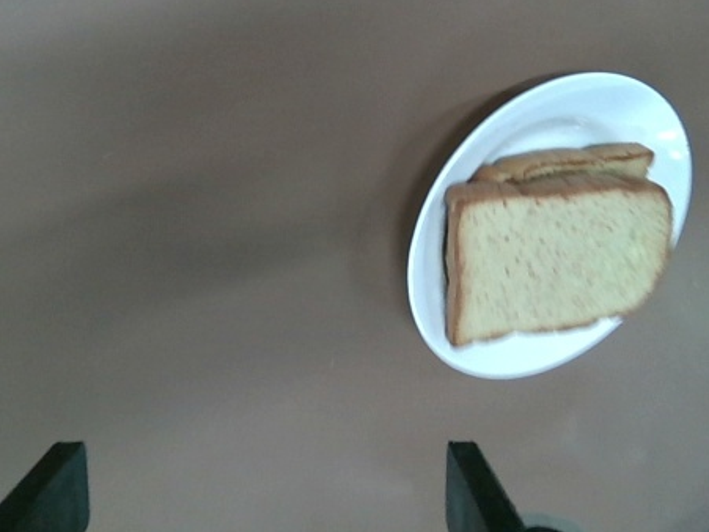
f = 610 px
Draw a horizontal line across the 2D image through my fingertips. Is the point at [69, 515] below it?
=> Yes.
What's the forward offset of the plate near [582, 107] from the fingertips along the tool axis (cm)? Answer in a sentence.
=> The remaining forward travel before the fingers are even with the plate near [582, 107] is 23.2 cm.
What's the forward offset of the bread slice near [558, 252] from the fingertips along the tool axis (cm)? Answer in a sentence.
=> The remaining forward travel before the fingers are even with the bread slice near [558, 252] is 21.1 cm.
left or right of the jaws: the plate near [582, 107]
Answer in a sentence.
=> Relative to the gripper, the plate near [582, 107] is on the right.
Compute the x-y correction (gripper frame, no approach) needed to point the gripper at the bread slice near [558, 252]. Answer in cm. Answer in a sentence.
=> The sideways and vertical offset from the gripper's axis to the bread slice near [558, 252] is 16.4 cm to the right and 2.6 cm up.
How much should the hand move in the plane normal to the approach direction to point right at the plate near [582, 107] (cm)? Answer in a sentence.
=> The alignment correction needed for the plate near [582, 107] in the gripper frame is 18.5 cm to the right and 11.6 cm up.
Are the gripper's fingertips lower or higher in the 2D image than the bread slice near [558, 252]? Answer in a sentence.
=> The gripper's fingertips are lower in the 2D image.
